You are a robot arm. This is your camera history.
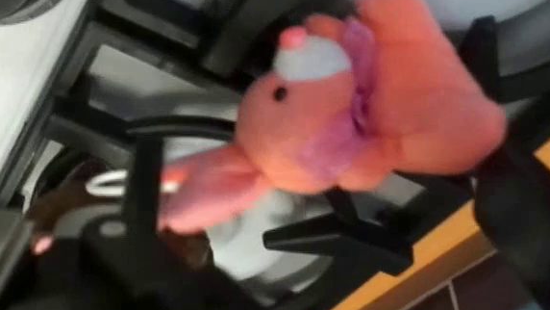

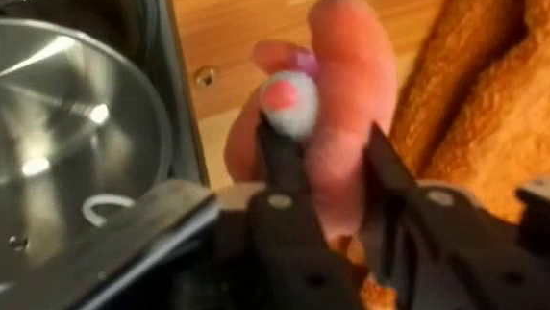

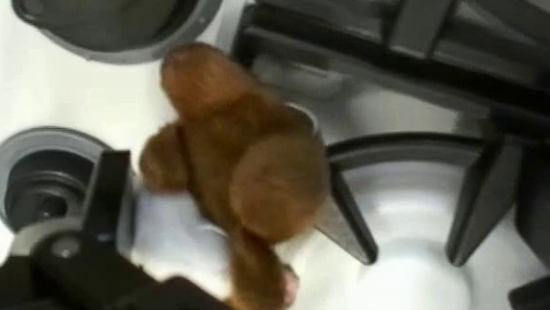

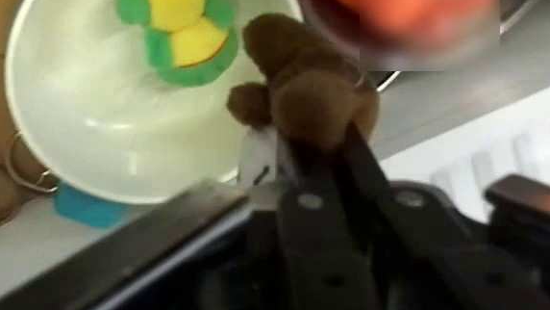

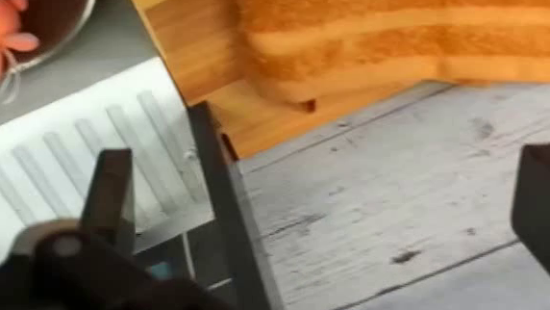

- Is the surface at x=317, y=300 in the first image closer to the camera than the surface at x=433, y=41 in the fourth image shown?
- yes
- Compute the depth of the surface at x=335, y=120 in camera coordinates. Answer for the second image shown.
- roughly 160 millimeters
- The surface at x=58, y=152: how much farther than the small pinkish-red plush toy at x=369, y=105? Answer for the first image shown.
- roughly 69 millimeters
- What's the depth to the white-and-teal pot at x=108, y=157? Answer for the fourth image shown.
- roughly 303 millimeters
